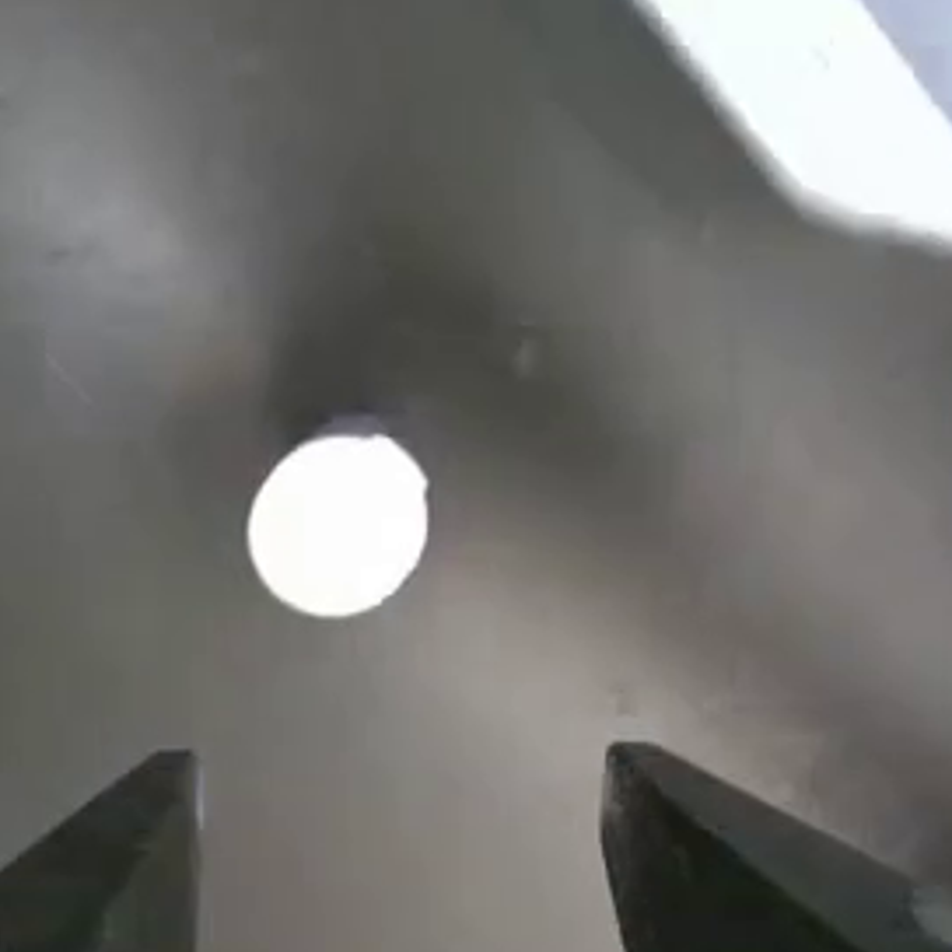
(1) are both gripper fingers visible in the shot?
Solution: yes, one shows at the bottom left and the other at the bottom right.
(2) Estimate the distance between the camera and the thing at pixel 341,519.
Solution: 7.2 inches
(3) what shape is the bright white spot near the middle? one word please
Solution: round
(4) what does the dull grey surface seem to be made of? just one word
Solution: metal
